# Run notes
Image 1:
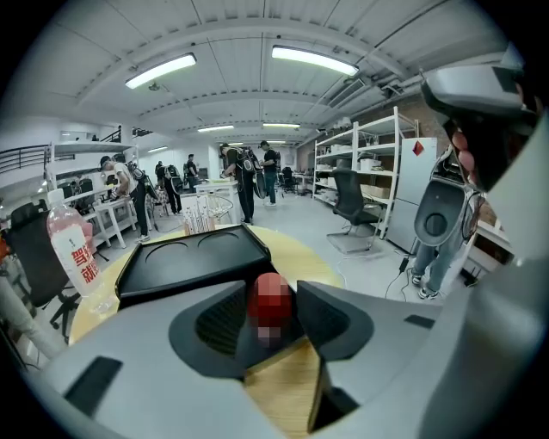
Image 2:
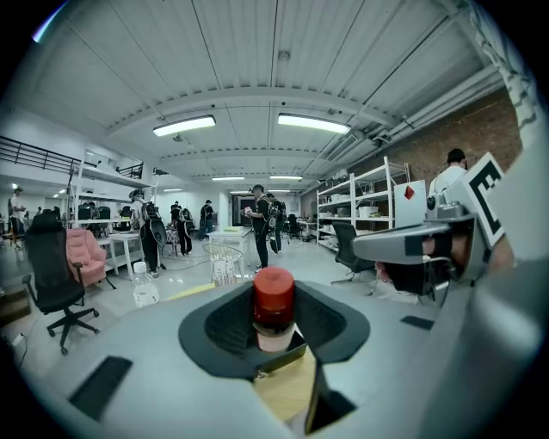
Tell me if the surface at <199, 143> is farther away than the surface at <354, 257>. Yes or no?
yes
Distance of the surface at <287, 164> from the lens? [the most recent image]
Maybe 4.25 m.
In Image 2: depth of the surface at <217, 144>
2.82 m or so.
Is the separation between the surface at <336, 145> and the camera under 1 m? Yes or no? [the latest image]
no
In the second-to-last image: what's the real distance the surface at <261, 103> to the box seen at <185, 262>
Roughly 4.08 m.
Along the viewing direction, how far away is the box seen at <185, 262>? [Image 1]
It's 0.18 m away.
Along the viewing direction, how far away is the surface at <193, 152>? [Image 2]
It's 3.07 m away.
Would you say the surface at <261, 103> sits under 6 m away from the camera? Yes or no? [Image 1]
yes
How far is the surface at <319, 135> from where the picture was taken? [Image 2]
About 2.52 m.
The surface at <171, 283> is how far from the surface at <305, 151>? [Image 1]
Around 5.46 m.
